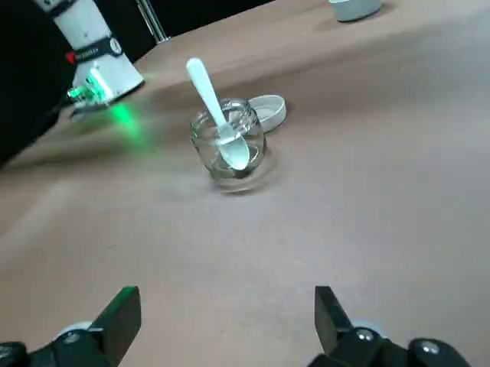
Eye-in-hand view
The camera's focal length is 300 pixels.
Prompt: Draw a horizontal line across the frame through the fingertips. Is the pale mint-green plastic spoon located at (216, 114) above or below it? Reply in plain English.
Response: In the frame, the pale mint-green plastic spoon located at (216, 114) is above the fingertips.

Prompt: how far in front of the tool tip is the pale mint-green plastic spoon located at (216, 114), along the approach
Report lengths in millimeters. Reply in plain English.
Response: Ignoring sideways offset, the pale mint-green plastic spoon located at (216, 114) is ahead of the fingertips along the gripper's pointing direction by 190 mm.

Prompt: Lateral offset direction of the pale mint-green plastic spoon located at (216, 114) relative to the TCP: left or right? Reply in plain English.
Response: Relative to the end effector, the pale mint-green plastic spoon located at (216, 114) falls on the left.

